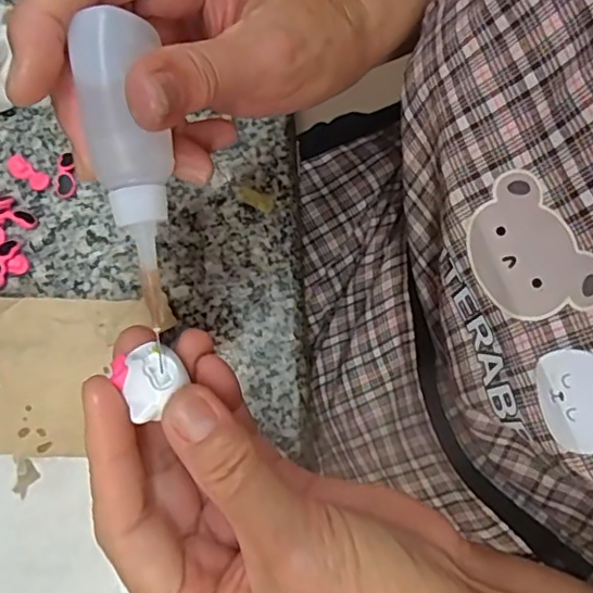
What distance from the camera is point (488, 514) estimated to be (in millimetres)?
356

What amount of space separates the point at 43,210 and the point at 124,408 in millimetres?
152

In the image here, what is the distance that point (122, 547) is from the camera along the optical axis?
186mm

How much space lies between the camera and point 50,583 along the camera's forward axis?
0.25 metres

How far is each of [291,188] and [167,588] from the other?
189 millimetres

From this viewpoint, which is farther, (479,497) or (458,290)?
(479,497)

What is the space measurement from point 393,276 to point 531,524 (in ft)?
0.50

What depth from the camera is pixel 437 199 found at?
0.853ft

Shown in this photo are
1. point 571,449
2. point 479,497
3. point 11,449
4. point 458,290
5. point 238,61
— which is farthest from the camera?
point 479,497

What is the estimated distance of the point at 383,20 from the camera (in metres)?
0.24

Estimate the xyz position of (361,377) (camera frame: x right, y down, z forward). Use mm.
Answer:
(40, 48, 399)

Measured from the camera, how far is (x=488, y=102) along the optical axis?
0.712 feet

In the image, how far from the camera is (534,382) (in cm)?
21.6

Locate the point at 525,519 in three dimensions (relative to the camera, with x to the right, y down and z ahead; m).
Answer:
(0.121, 0.117, 0.352)

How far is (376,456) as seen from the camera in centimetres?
40.4

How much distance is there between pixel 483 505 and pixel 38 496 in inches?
9.05

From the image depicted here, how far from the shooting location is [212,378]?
0.21 metres

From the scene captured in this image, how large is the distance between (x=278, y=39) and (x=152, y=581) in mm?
167

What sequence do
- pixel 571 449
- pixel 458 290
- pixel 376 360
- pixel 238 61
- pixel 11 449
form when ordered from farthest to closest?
pixel 376 360 → pixel 11 449 → pixel 458 290 → pixel 571 449 → pixel 238 61

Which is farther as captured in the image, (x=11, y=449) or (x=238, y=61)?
(x=11, y=449)

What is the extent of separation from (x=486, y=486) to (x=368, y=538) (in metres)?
0.19

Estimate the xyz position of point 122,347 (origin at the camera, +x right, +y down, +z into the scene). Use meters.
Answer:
(-0.058, 0.016, 0.207)

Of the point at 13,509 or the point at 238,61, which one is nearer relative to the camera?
the point at 238,61
